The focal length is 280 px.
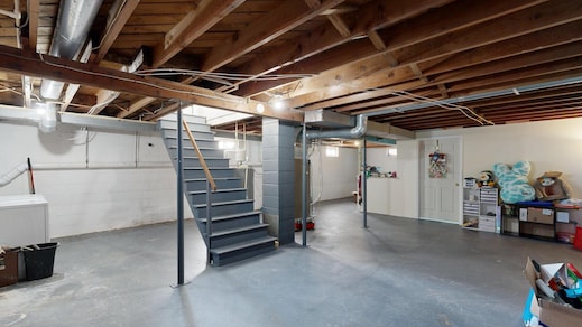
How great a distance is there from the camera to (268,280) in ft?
10.7

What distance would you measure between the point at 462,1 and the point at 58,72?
10.5ft

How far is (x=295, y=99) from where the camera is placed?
4201 millimetres

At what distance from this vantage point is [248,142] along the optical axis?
7987mm

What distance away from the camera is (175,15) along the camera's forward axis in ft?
6.83

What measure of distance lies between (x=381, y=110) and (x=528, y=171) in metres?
3.37

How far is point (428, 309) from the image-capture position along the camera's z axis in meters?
2.63

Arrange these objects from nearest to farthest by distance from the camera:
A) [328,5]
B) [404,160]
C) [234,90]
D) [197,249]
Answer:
[328,5], [234,90], [197,249], [404,160]

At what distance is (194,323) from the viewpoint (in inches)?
93.4

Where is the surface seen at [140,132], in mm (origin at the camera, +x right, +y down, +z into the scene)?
(-3350, -685, 6283)

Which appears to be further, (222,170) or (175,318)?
(222,170)

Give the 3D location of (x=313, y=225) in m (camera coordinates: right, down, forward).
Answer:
(0.46, 1.31, 5.98)

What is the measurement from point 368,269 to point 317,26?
2.88m

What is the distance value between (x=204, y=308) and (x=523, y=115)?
20.3 feet

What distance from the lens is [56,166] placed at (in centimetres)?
522

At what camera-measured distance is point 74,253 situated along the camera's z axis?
4.22 meters

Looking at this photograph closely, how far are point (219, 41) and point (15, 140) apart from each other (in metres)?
4.73

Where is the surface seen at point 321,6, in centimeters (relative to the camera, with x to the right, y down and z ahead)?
(18, -94, 171)

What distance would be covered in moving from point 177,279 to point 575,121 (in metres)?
7.14

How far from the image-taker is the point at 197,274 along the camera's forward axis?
11.2 ft

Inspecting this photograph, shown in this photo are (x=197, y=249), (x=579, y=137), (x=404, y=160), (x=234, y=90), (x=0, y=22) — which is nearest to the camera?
(x=0, y=22)

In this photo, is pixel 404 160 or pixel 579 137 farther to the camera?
pixel 404 160

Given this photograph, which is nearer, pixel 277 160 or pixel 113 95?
pixel 113 95
